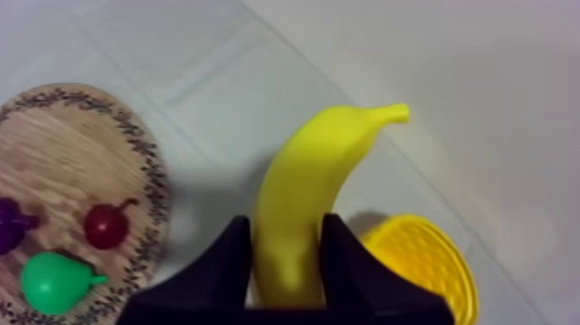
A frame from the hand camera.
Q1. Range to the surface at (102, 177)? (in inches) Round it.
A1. 13

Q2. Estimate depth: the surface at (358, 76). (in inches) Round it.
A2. 17

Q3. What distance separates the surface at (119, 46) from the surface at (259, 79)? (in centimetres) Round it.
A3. 20

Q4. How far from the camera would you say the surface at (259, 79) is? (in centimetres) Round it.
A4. 44

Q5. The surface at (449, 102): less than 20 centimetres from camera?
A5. Nope.

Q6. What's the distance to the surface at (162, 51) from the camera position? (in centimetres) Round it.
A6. 41

